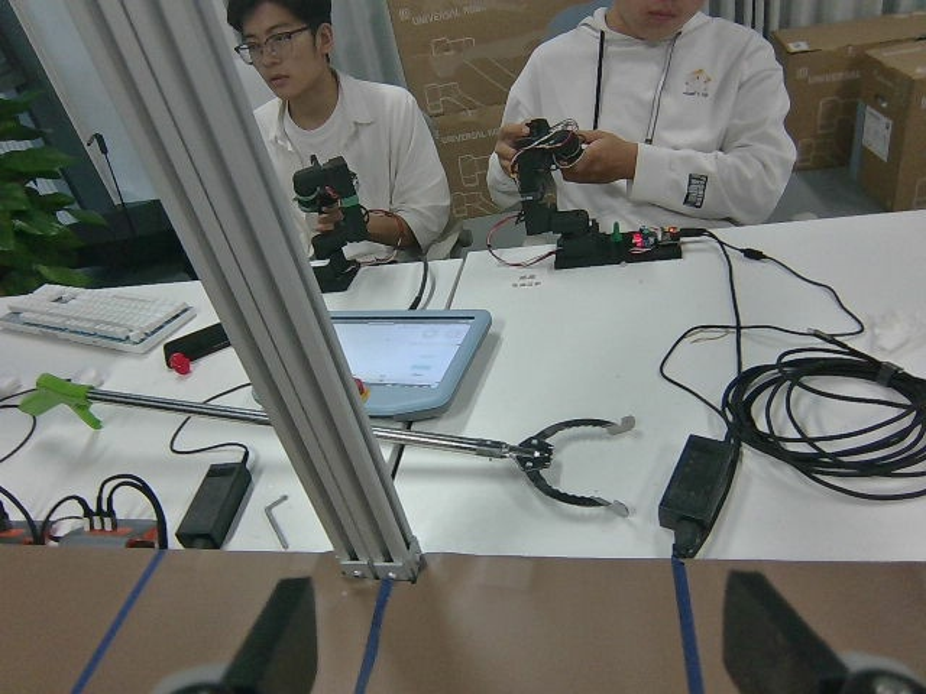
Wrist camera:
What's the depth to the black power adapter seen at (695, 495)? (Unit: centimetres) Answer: 63.8 centimeters
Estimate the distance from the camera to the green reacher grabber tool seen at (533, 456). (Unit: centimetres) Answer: 72.9 centimeters
